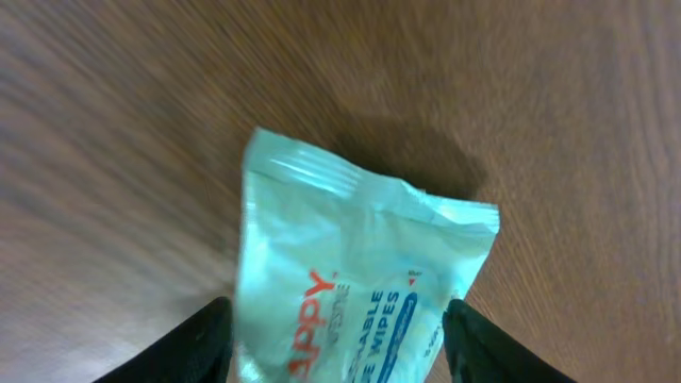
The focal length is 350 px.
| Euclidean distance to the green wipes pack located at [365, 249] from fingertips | 2 centimetres |
